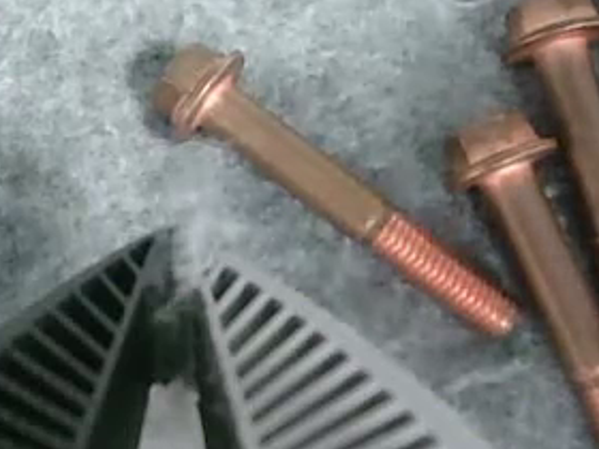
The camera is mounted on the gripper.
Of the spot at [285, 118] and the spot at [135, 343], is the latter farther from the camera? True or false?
False
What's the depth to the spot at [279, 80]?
Roughly 18.1 centimetres.
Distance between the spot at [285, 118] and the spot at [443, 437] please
Estimated: 9.4 centimetres.
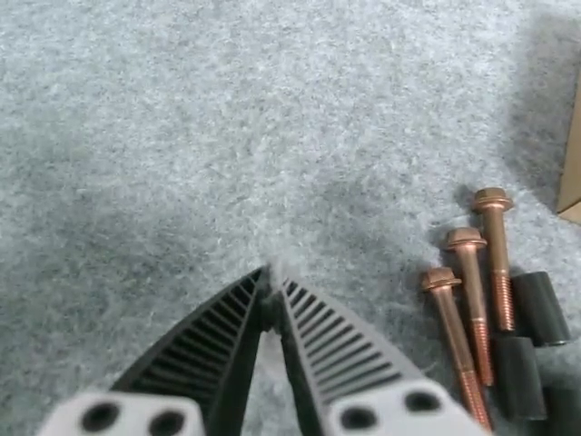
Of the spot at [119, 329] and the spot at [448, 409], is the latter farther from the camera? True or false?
False
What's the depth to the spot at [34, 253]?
Roughly 19.5 centimetres.
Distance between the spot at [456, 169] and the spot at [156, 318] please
Estimated: 17.8 centimetres.
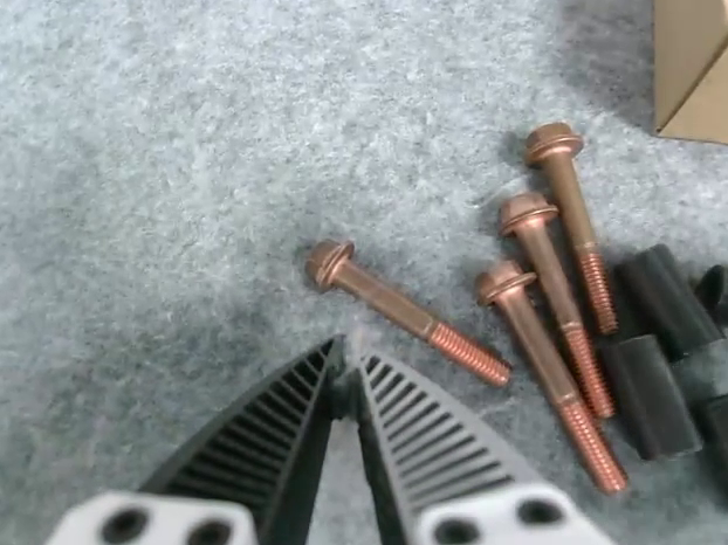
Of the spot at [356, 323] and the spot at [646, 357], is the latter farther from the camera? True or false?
False
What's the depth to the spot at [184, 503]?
Roughly 7.7 centimetres.
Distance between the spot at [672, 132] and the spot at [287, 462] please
Estimated: 17.6 centimetres.
